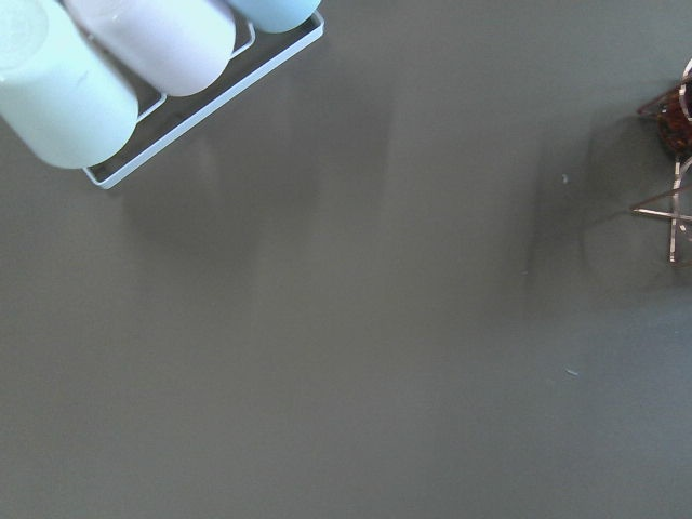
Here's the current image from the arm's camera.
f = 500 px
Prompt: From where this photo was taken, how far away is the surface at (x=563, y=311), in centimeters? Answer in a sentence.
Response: The surface at (x=563, y=311) has a depth from the camera of 43.7 centimeters.

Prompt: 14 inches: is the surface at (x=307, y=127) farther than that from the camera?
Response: Yes.

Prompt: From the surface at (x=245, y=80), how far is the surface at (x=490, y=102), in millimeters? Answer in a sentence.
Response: In the real scene, the surface at (x=245, y=80) and the surface at (x=490, y=102) are separated by 220 millimeters, point to point.

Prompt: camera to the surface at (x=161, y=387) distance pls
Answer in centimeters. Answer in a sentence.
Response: Measured from the camera, the surface at (x=161, y=387) is 41.1 centimeters away.

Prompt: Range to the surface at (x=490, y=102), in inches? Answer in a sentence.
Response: Looking through the camera, the surface at (x=490, y=102) is about 18.1 inches away.

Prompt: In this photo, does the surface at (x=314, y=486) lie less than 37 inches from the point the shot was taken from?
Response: Yes.

